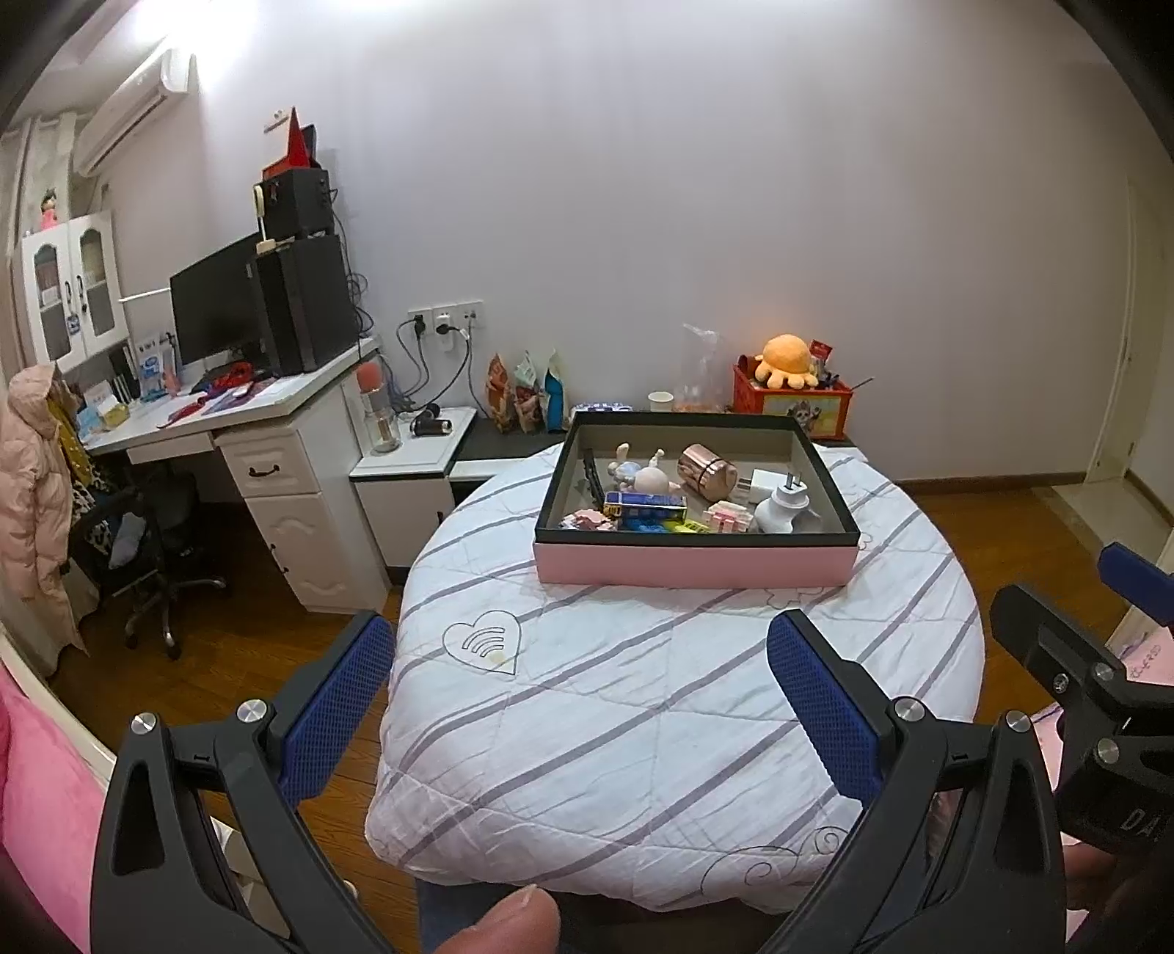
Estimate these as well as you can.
Operator: Toward the pale pink block toy located at (x=727, y=515), how far does the copper-coloured cup located at (x=706, y=471) need to go in each camera direction: left/right, up/down, forward/back?
A) 0 in right / 2 in up / 2 in back B) 0 in right / 2 in down / 2 in back
Robot: B)
Operator: Where the white plug adapter located at (x=783, y=503) currently is, that's where the pink box located at (x=695, y=566) should go; what's the move in the camera's left/right, up/down and forward/back directions?
A) 4 in right / 2 in down / 1 in forward B) 4 in right / 2 in up / 1 in forward C) 4 in left / 2 in up / 1 in forward D) 4 in left / 2 in down / 1 in forward
Robot: B)
Operator: Is the copper-coloured cup narrow enough to fit between fingers that open to 4 in?
A) No B) Yes
Robot: B)
Operator: what's the camera-frame offset from the blue rectangular tin located at (x=643, y=503) to the pale pink block toy located at (x=727, y=515) (left/right, up/down, forward/back)?
A) 3 in right / 0 in down / 1 in back B) 3 in left / 0 in down / 1 in back
Robot: A)
